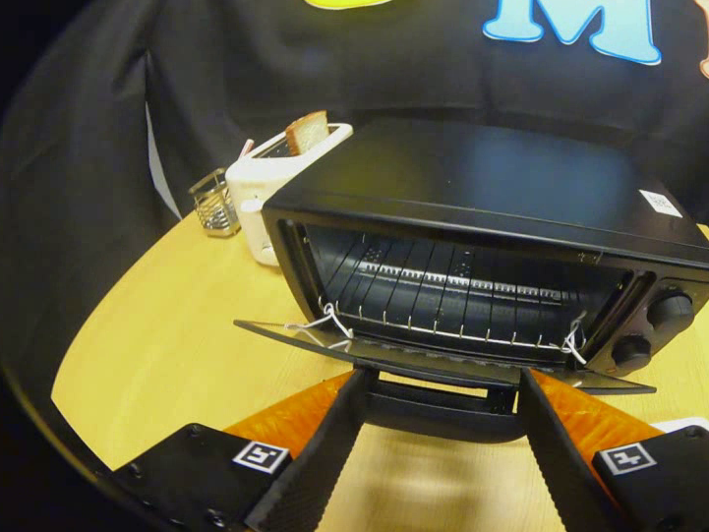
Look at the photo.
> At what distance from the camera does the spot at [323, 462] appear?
3.5 inches, roughly.
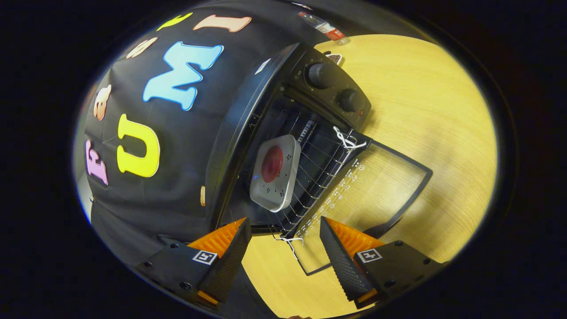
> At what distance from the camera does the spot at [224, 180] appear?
6.4 inches, roughly.
